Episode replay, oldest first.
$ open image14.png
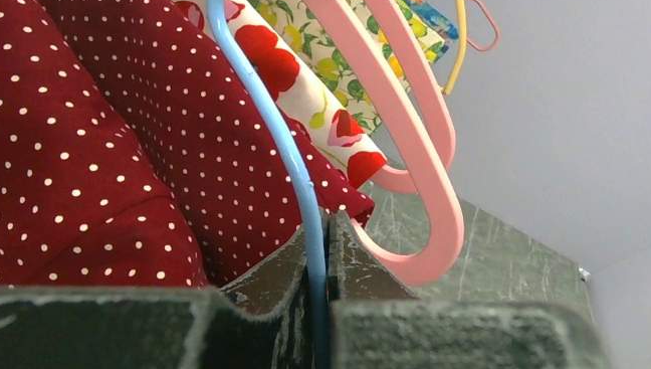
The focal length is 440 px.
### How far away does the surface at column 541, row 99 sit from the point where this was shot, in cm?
The camera is 74.5 centimeters from the surface at column 541, row 99.

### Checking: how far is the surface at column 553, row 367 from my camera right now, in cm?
I'd estimate 3.1 centimeters.

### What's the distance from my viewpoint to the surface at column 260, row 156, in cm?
24.4 centimeters or so.

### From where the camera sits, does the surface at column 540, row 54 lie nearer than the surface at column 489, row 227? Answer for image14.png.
Yes

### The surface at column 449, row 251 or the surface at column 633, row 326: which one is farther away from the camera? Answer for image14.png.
The surface at column 633, row 326 is more distant.

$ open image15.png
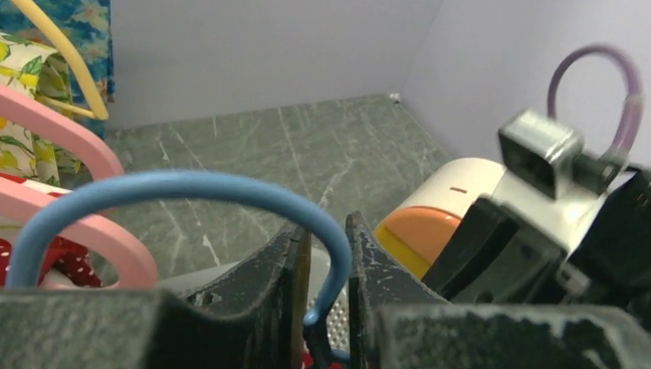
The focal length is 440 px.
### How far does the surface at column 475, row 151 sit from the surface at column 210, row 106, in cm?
That's roughly 61.5 centimeters.

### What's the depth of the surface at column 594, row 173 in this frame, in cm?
Estimated at 22.6 centimeters.

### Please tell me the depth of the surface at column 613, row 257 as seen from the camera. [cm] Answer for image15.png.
23.2 centimeters, roughly.

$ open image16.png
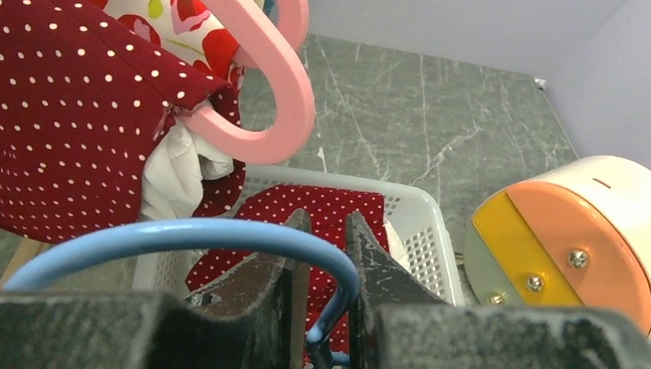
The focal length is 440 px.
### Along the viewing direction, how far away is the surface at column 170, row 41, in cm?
The depth is 26.1 centimeters.

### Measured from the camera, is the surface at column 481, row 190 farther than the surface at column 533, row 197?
Yes

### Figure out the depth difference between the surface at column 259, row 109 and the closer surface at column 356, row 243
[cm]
Depth difference is 59.1 centimeters.

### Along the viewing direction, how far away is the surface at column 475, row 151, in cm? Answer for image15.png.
Its depth is about 102.3 centimeters.

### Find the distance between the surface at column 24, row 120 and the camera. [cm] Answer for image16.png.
Estimated at 22.9 centimeters.

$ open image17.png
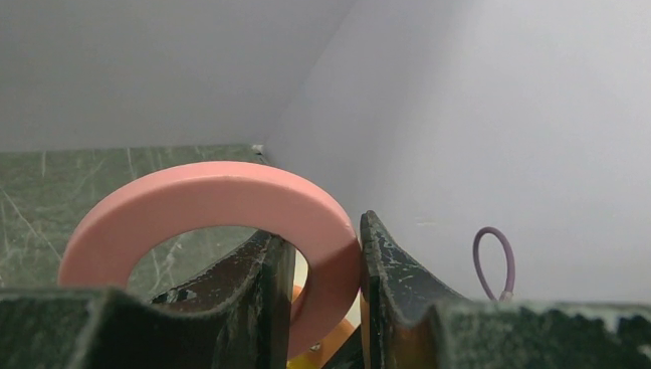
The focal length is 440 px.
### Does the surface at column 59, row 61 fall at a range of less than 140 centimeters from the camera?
Yes

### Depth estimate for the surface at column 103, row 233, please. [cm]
Roughly 10.0 centimeters.

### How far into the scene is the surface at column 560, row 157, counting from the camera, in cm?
The depth is 75.6 centimeters.

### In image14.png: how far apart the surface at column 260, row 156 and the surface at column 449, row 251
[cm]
They're about 11.3 centimeters apart.

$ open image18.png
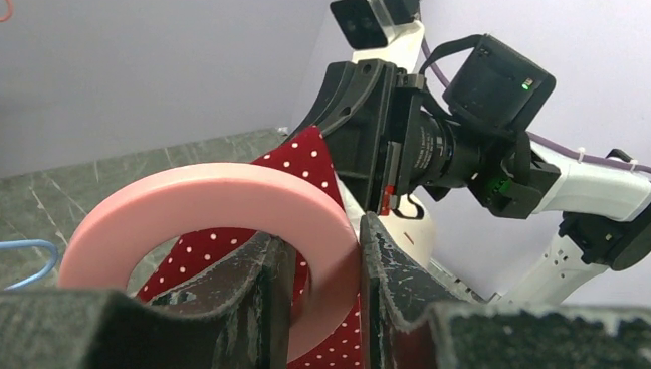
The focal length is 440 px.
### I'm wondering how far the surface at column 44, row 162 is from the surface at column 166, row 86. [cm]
roughly 25.9 centimeters

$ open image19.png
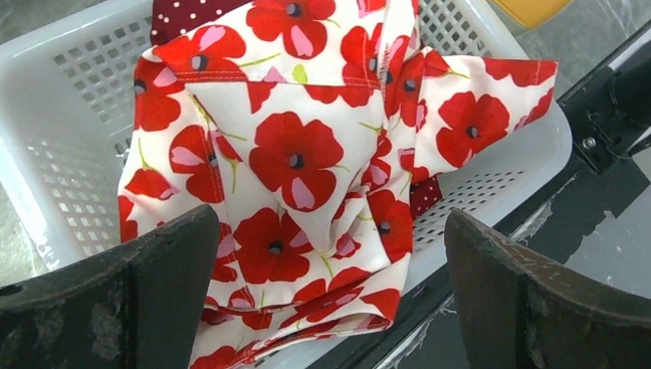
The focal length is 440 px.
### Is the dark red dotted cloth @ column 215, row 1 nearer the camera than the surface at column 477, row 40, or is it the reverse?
That's the dark red dotted cloth @ column 215, row 1.

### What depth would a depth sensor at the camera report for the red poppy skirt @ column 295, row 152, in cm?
Around 27.4 centimeters.

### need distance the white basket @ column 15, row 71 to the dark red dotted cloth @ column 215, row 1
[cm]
About 13.1 centimeters, straight-line.

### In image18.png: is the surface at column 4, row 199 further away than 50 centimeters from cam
Yes

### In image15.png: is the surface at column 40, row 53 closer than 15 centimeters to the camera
No

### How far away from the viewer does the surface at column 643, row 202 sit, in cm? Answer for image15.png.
I'd estimate 22.4 centimeters.

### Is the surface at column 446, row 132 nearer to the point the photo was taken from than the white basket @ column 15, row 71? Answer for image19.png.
No

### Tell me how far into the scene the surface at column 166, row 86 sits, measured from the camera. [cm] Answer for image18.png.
It's about 89.4 centimeters away.

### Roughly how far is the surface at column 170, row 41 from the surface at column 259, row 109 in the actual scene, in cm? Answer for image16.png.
Straight line: 44.0 centimeters.

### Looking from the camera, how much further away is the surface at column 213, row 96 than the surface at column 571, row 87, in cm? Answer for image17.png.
That's about 20.1 centimeters.

